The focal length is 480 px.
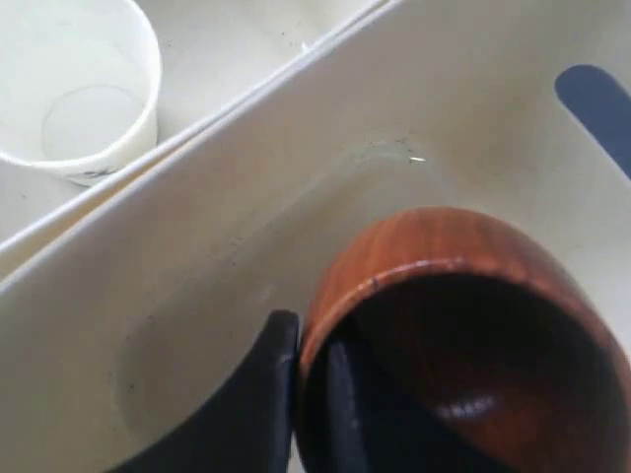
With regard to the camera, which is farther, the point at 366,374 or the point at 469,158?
the point at 469,158

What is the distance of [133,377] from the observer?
0.232m

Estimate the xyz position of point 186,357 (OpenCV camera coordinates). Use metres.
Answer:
(-0.062, 0.069, 0.237)

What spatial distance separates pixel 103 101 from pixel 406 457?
0.241 m

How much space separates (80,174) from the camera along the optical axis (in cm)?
21.0

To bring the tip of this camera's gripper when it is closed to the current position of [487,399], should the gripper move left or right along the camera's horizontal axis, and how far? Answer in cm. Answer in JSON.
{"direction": "right", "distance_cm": 4.8}

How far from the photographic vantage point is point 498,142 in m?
0.243

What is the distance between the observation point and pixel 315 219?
0.261 meters

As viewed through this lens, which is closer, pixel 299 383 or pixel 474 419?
pixel 299 383

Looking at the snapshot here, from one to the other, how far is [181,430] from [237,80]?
0.745ft

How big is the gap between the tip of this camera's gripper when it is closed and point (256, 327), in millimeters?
130

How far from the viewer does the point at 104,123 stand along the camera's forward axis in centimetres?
24.9

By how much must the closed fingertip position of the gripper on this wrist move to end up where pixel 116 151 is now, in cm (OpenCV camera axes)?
(-7.6, -5.7, 7.0)

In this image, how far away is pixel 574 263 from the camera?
0.785ft

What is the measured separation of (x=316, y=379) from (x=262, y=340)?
1.5 centimetres

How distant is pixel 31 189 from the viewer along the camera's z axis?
0.236 metres

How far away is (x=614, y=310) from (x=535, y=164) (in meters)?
0.075

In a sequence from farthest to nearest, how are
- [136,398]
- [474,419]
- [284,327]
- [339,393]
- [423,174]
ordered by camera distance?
[423,174]
[136,398]
[474,419]
[284,327]
[339,393]

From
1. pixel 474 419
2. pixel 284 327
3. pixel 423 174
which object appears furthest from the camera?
pixel 423 174

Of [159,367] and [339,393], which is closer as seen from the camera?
[339,393]

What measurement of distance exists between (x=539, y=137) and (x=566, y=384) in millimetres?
137

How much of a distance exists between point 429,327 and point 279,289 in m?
0.118

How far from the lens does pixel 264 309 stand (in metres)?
0.248

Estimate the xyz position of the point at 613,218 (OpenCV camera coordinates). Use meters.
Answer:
(0.131, 0.001, 0.215)

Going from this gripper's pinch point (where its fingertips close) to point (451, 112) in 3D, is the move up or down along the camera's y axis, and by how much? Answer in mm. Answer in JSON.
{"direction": "up", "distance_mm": 83}

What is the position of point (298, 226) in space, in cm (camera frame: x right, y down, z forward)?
(-0.9, 0.6, 25.9)

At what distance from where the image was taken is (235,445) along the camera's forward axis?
64 mm
